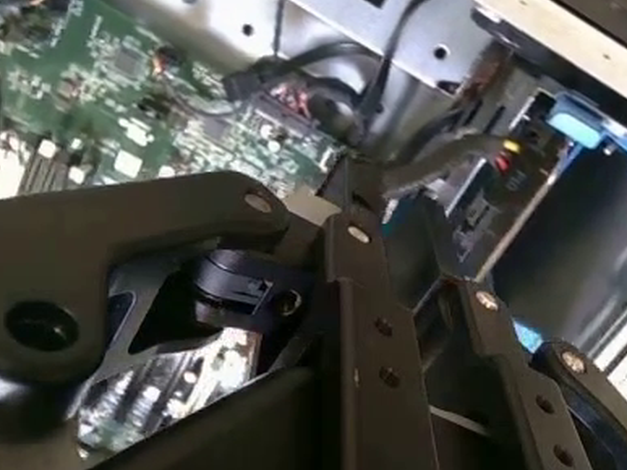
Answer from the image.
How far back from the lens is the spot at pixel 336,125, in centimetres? ~34.8 centimetres.
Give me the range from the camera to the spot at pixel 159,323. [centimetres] ~10.0 centimetres.
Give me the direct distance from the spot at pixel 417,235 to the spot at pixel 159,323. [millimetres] ~62 millimetres.
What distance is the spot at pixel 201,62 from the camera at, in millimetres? ~348 millimetres.
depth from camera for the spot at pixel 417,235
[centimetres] ~13.9 centimetres.
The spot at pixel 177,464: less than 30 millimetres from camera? No.
